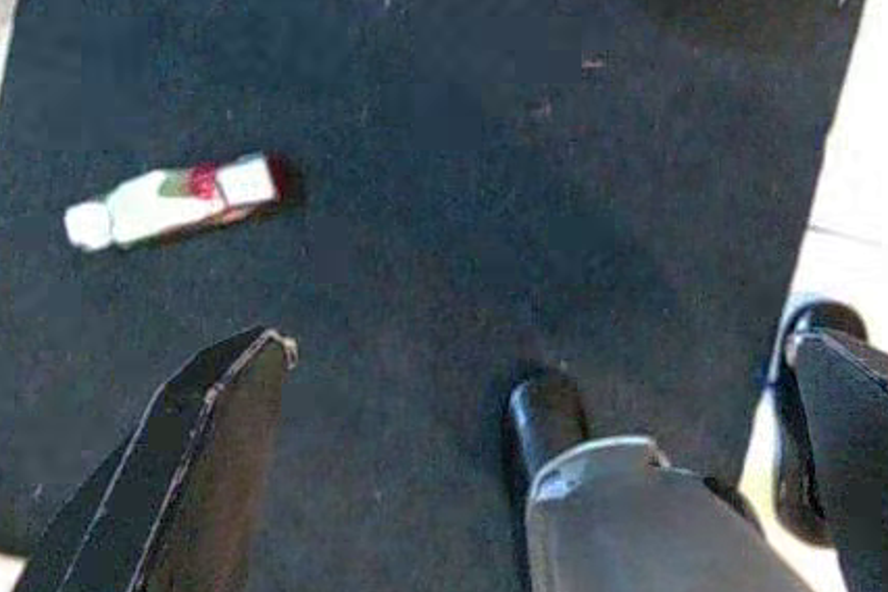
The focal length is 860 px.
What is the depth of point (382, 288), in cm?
65.4
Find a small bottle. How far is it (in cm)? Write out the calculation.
Location: (167, 199)
Endpoints: (66, 225), (273, 177)
Apparent size = sqrt((273 - 66)^2 + (225 - 177)^2) = 212 px
True size ≈ 16.2 cm
Distance from the camera = focal length * true size / apparent size = 860 * 16.2 / 212 = 65.7 cm
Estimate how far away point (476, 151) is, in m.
0.651
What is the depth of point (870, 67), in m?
0.674
